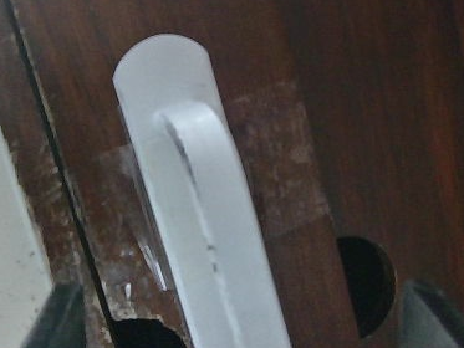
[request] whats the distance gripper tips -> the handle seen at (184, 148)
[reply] About 4cm
